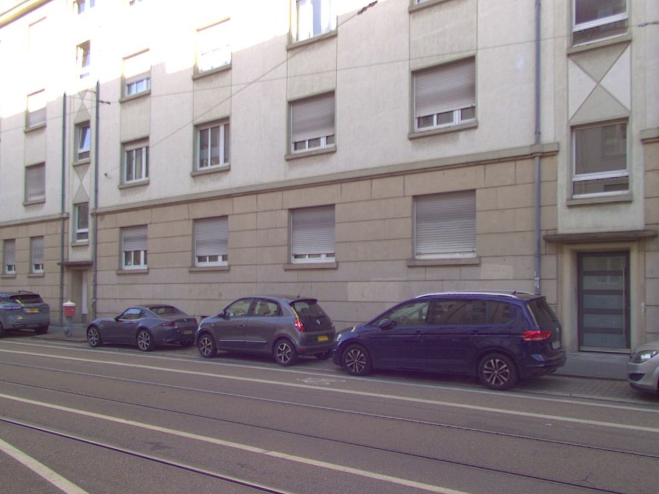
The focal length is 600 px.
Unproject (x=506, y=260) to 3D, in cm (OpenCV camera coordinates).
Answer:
(411, 33, 1449)

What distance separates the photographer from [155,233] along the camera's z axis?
21.6m

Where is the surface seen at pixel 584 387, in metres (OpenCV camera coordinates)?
(4.37, 2.35, 10.64)

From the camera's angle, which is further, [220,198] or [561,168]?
[220,198]

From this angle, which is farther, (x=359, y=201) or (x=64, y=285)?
(x=64, y=285)

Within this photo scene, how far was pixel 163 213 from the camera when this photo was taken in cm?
2137

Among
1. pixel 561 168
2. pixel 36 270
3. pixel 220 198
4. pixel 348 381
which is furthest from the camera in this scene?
pixel 36 270

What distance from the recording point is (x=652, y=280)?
504 inches

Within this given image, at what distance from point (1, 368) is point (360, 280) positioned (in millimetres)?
9086

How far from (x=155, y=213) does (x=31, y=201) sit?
910cm

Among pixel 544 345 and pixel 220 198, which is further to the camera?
pixel 220 198

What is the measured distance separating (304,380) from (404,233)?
6080mm

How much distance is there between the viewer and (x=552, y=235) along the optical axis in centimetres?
1366

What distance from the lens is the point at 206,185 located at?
20332 millimetres

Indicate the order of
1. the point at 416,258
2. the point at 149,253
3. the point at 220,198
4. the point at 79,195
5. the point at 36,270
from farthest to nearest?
the point at 36,270 > the point at 79,195 > the point at 149,253 > the point at 220,198 > the point at 416,258

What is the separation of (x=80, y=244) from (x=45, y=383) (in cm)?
1615

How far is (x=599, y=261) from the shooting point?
45.5 ft

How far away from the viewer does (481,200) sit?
14924mm

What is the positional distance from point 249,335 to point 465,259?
18.1ft

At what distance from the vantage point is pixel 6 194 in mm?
27975

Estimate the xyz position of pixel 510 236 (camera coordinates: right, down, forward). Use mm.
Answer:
(4181, -221, 14462)

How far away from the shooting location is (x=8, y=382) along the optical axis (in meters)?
9.80

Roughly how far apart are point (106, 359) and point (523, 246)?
1018cm
